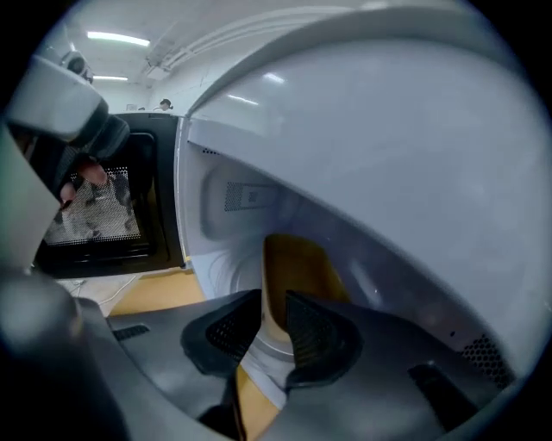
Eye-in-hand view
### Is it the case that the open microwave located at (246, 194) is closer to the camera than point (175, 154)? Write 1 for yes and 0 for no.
0

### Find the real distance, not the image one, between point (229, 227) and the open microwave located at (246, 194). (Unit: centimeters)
roughly 6.9 centimeters

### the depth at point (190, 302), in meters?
0.169 meters, roughly.

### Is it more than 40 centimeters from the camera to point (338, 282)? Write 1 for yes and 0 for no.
0

